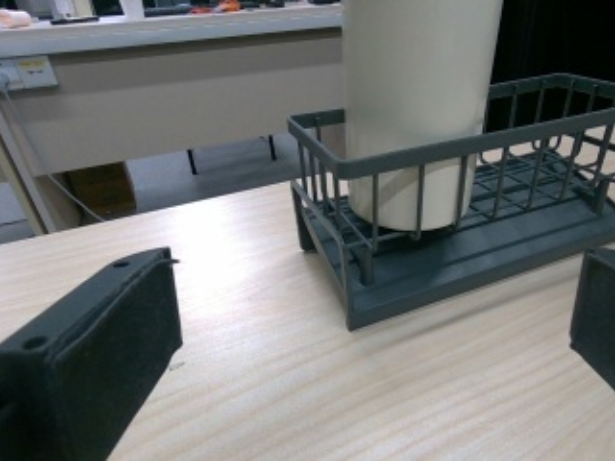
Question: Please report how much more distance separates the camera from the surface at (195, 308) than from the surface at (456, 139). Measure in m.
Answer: Roughly 0.068 meters farther from the camera.

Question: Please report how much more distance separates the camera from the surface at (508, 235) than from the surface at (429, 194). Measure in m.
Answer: Roughly 0.052 meters farther from the camera.

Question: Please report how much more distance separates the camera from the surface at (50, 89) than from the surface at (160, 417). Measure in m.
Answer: Roughly 1.093 meters farther from the camera.

